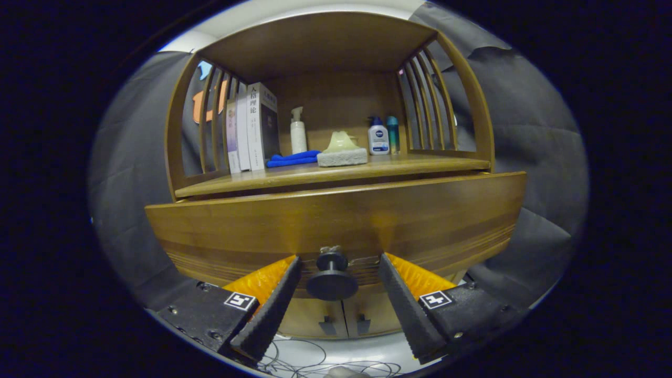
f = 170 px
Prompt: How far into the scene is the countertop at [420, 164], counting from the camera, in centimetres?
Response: I'd estimate 18.8cm.

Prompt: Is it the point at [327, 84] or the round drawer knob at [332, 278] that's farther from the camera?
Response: Probably the point at [327, 84].

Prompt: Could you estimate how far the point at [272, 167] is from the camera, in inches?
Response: Maybe 14.8in.

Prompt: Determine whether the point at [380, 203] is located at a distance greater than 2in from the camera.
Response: Yep

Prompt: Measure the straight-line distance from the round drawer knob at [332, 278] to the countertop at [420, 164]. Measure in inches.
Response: roughly 6.8in

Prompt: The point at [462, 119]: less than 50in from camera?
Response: Yep

